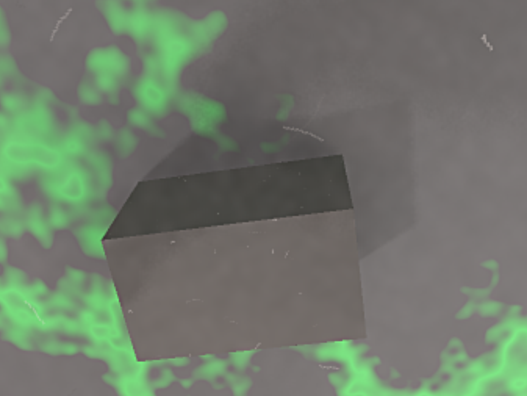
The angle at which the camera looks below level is 68 deg.
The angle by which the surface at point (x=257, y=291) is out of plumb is 90 deg.
